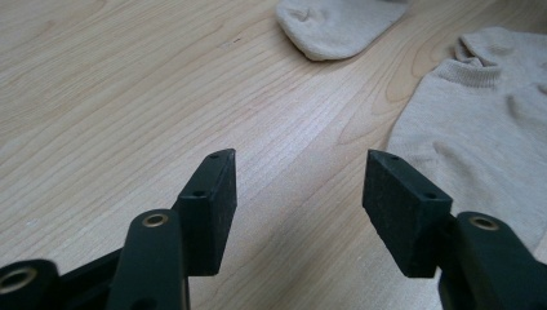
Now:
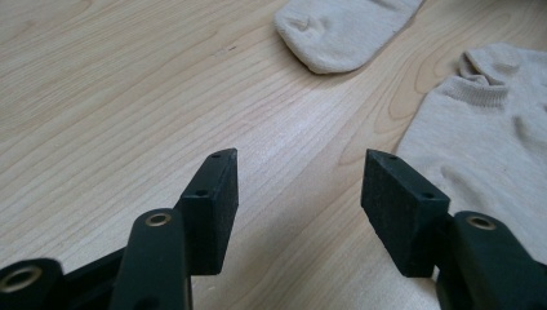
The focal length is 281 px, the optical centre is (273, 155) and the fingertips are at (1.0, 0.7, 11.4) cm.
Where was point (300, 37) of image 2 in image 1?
[299, 27]
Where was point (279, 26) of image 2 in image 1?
[279, 17]
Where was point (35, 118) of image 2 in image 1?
[59, 107]
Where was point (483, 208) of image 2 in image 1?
[473, 179]
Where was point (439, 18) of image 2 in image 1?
[436, 6]
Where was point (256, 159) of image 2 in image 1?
[259, 140]
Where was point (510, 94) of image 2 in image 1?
[503, 75]
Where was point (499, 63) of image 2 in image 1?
[494, 46]
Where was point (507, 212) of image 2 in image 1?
[496, 182]
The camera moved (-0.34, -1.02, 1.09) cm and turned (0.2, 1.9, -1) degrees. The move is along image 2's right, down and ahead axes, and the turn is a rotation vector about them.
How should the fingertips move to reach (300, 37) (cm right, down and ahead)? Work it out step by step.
Match in image 1: (299, 27)
Lens distortion: small
Without the rotation = (299, 27) rotated by (-0.2, -1.9, 1) degrees = (292, 29)
Parallax in x = 292 - 300 = -8 px, too small to triangulate
Estimated depth ≈ 19.1 cm
Right of the camera = (x - centre x) × depth / focal length = (300 - 273) × 19.1 / 281 = 1.8 cm
Down from the camera = (y - centre y) × depth / focal length = (37 - 155) × 19.1 / 281 = -8.0 cm
Offset = (right, down, depth) - fingertips = (1.8, -8.0, 19.1) - (1.0, 0.7, 11.4) = (0.8, -8.7, 7.7) cm
Would the fingertips close on that exact spot? no
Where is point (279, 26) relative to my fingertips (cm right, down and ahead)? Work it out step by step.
Match in image 1: (279, 17)
Lens distortion: small
Without the rotation = (279, 17) rotated by (-0.2, -1.9, 1) degrees = (272, 18)
Parallax in y = 18 - 26 = -8 px, too small to triangulate
Estimated depth ≈ 18.7 cm
Right of the camera = (x - centre x) × depth / focal length = (279 - 273) × 18.7 / 281 = 0.4 cm
Down from the camera = (y - centre y) × depth / focal length = (26 - 155) × 18.7 / 281 = -8.6 cm
Offset = (right, down, depth) - fingertips = (0.4, -8.6, 18.7) - (1.0, 0.7, 11.4) = (-0.6, -9.3, 7.3) cm
Would the fingertips close on that exact spot? no
